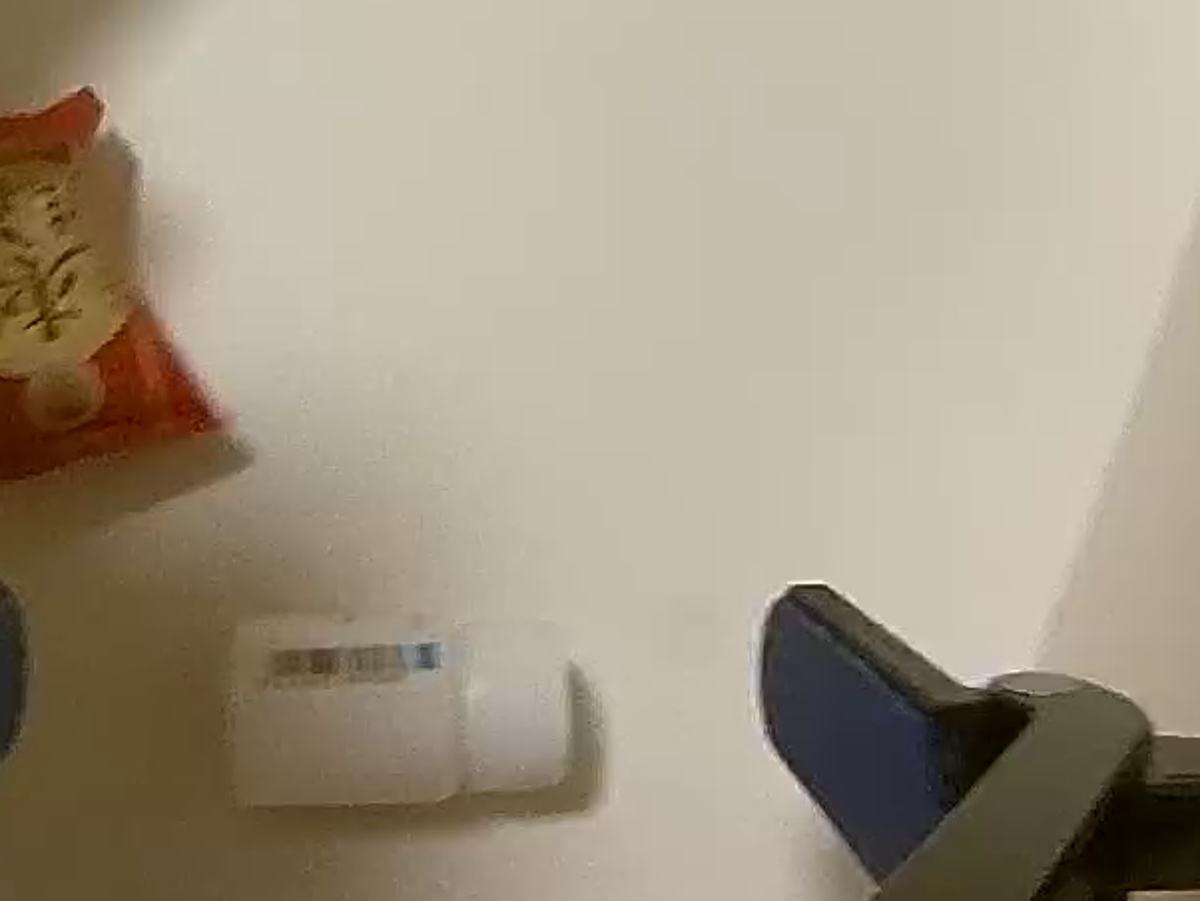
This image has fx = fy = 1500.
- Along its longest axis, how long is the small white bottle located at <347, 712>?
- 4.8 cm
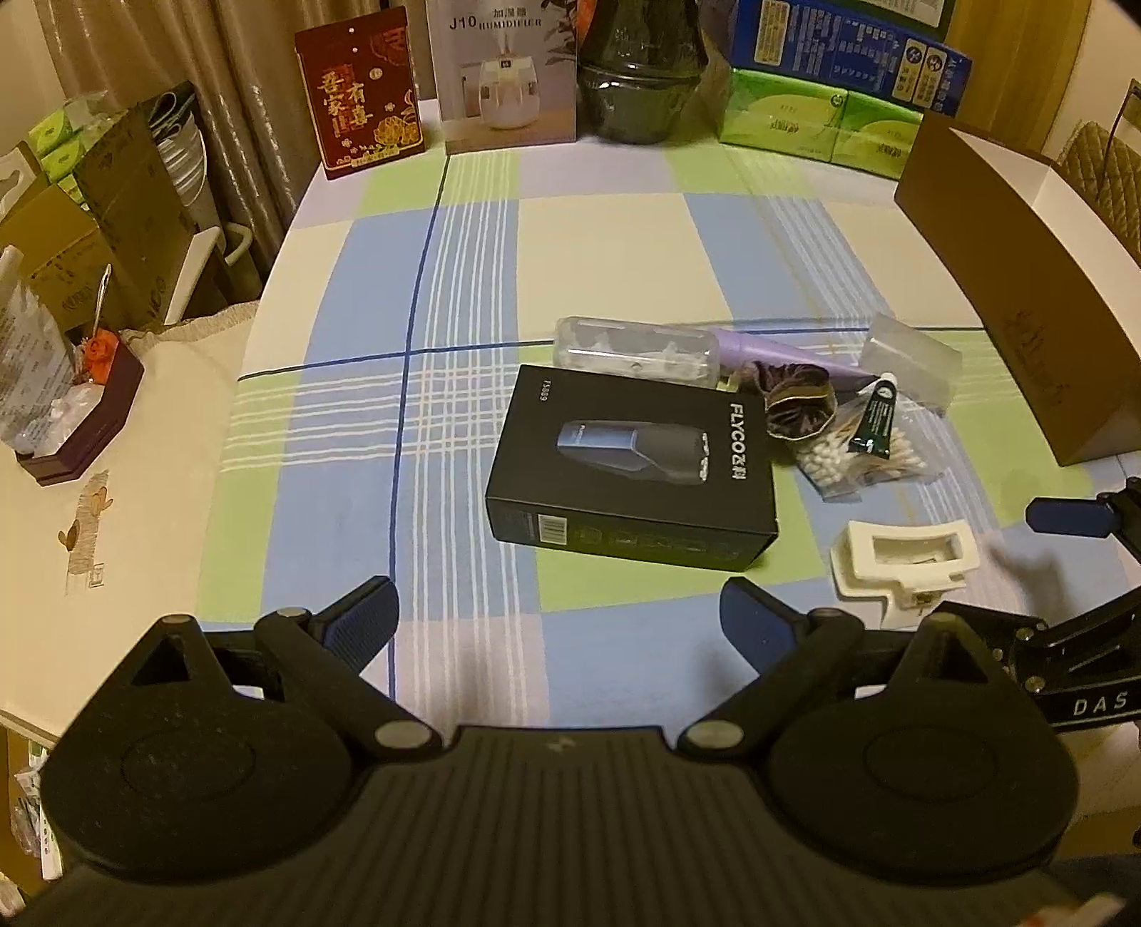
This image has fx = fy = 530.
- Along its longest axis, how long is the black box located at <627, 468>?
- 12.7 cm
